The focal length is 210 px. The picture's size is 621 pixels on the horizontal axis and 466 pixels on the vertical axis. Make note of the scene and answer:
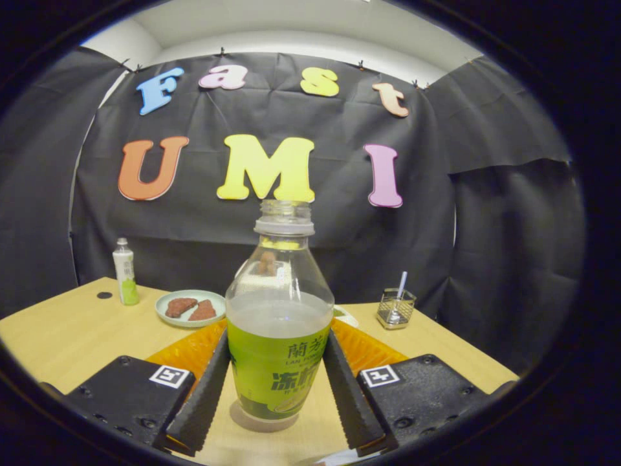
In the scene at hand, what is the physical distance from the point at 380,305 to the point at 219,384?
0.556 meters

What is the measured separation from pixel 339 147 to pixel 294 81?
0.465 meters

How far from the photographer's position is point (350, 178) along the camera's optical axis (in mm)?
751

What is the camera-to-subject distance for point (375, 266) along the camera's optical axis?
77.4cm

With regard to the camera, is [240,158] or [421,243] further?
[421,243]

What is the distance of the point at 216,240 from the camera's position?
25.22 inches

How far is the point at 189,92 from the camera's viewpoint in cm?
60.7

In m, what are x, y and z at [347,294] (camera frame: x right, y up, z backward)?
(0.146, -0.264, -0.750)

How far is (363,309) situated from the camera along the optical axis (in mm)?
626

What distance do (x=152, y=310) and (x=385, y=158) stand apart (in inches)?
40.76

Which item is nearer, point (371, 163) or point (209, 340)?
point (209, 340)

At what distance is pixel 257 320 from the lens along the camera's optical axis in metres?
0.092

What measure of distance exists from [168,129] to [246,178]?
1.479 ft

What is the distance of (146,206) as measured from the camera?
575 mm

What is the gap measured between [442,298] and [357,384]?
1088 millimetres

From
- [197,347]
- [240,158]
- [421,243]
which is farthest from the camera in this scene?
[421,243]

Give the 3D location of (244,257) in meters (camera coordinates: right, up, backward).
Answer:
(-0.215, -0.092, -0.661)

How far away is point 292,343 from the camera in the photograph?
9.0cm

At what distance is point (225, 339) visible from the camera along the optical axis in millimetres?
105

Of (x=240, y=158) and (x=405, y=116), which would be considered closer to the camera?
(x=240, y=158)

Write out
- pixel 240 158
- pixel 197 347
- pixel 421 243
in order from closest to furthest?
pixel 197 347, pixel 240 158, pixel 421 243

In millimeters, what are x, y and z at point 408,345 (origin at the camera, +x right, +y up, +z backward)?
(246, -297, -382)

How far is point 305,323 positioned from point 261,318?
2.2 cm
